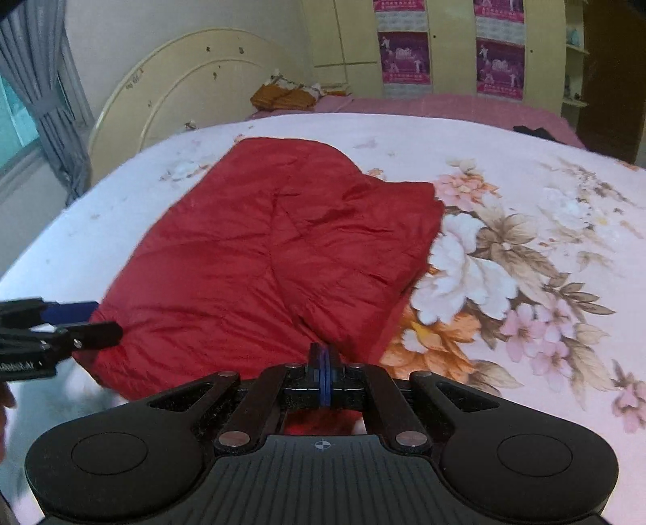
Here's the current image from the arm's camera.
**Question:** Depth to point (272, 155), please. A rough figure will do.
**Answer:** 28 cm.

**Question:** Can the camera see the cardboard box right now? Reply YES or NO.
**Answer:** NO.

**Question:** Check if point (234, 74) is closer to camera than the cream headboard at (194, 93). Reply YES or NO. Don't guess: give 'none' if it isn't shown.
**Answer:** NO.

